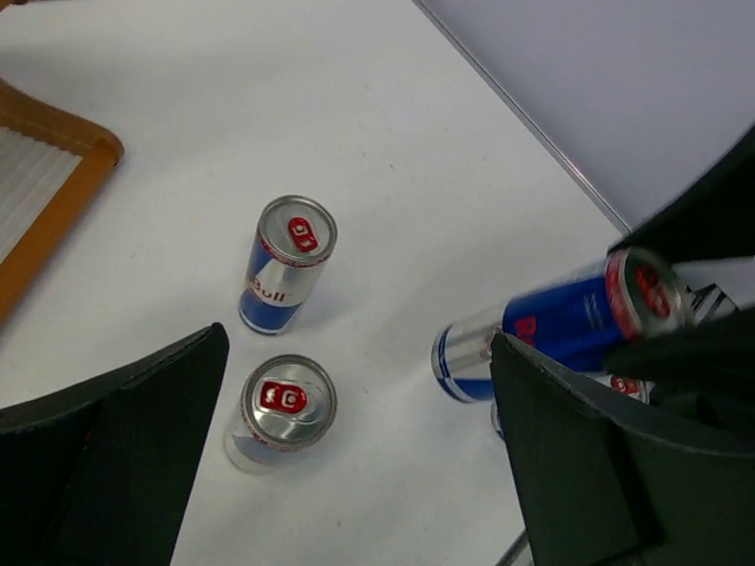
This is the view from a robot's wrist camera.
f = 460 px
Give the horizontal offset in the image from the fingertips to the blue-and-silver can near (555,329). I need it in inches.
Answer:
My estimate is 3.4 in right.
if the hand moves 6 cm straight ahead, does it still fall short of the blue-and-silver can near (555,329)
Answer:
No
